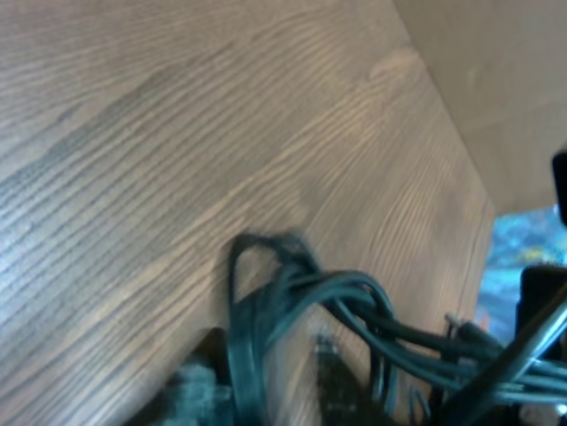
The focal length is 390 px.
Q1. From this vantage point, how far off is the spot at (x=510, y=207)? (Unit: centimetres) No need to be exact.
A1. 86cm.

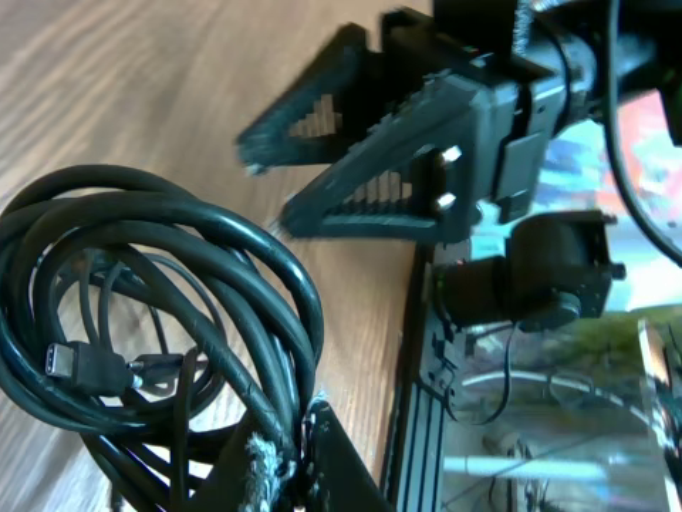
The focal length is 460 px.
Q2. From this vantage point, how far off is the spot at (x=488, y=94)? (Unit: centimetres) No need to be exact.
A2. 16cm.

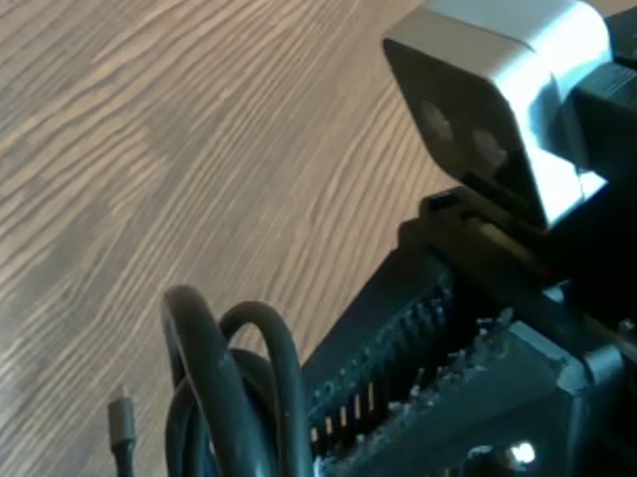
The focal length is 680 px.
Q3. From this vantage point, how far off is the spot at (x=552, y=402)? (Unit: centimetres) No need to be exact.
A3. 14cm.

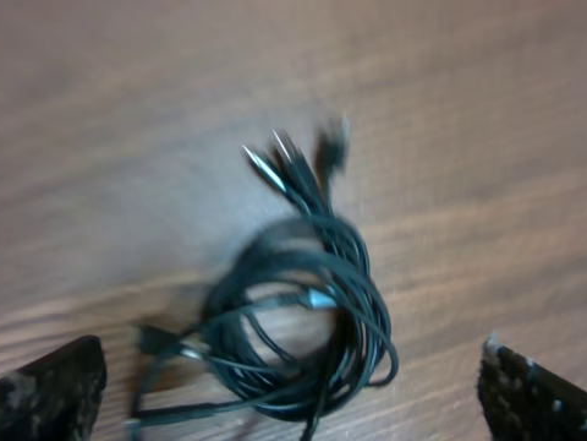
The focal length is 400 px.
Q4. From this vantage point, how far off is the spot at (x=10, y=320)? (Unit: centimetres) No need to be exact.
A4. 20cm.

